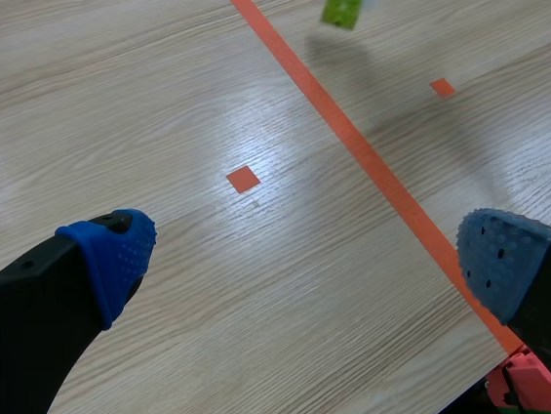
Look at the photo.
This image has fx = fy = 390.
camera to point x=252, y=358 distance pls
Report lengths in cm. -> Close to 24.6 centimetres.
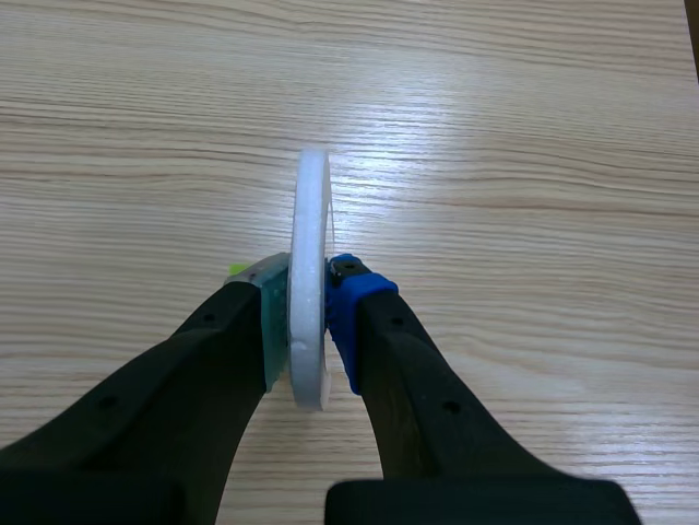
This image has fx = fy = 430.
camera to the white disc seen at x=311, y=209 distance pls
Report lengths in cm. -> Close to 10.1 centimetres.
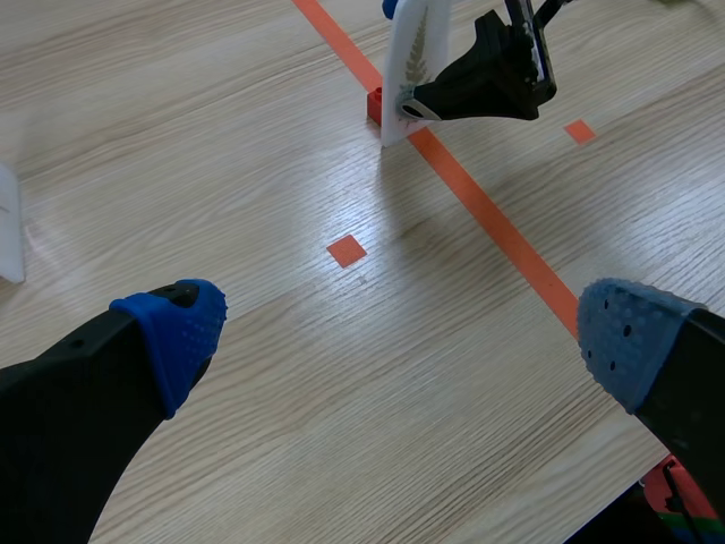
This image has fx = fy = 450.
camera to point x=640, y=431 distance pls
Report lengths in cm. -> Close to 25.4 centimetres.
